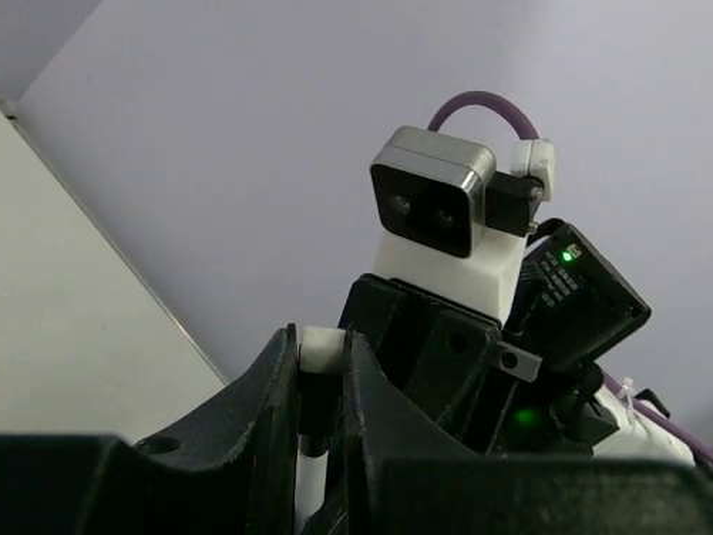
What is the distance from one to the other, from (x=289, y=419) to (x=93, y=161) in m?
0.821

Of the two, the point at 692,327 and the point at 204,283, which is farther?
the point at 204,283

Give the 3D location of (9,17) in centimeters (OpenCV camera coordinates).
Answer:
(-43.0, -30.9, 67.9)

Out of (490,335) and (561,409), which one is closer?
(490,335)

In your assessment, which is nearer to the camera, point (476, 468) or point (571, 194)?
point (476, 468)

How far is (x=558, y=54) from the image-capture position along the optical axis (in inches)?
27.15

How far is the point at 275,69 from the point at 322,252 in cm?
25.6

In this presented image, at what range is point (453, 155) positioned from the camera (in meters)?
0.201

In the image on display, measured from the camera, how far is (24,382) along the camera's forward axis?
521 mm

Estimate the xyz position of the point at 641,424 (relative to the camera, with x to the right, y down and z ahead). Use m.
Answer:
(0.187, 0.104, 0.366)

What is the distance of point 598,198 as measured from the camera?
0.714 m

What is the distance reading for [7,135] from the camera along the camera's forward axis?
2.426 feet

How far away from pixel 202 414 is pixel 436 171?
0.133m

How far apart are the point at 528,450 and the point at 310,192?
532 mm

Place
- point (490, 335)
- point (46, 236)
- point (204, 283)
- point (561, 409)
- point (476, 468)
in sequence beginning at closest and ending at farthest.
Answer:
point (476, 468)
point (490, 335)
point (561, 409)
point (46, 236)
point (204, 283)

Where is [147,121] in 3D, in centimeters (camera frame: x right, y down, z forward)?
(-30.0, -20.9, 79.4)

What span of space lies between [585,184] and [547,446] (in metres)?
0.495

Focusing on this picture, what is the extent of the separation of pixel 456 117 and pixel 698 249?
1.145ft

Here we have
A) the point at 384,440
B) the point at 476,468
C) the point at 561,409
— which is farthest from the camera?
the point at 561,409

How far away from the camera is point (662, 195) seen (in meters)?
0.701

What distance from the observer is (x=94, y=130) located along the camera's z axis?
0.810m

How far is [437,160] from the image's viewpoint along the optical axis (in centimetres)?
20.1

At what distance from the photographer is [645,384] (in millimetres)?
747
